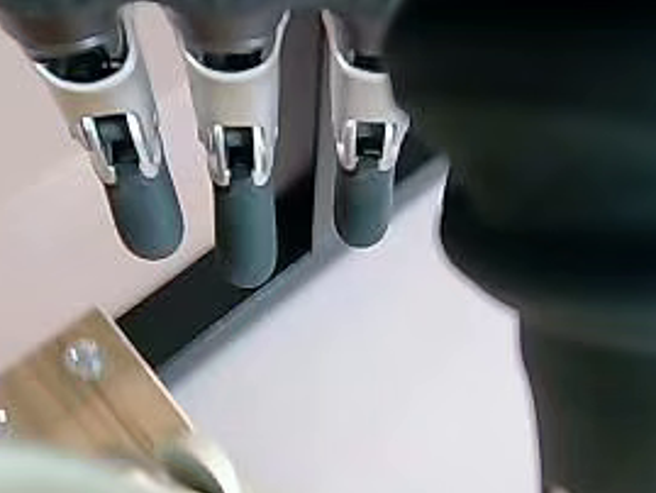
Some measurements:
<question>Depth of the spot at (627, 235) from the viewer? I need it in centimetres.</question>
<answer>5.2 centimetres.</answer>
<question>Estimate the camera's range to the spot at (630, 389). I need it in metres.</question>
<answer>0.051 metres.</answer>
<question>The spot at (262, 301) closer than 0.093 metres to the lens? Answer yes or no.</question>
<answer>No.</answer>
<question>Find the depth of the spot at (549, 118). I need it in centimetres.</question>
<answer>5.1 centimetres.</answer>
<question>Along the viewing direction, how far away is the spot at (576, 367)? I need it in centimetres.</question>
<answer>5.3 centimetres.</answer>
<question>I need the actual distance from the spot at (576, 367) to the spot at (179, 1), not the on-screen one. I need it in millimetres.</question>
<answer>57 millimetres.</answer>
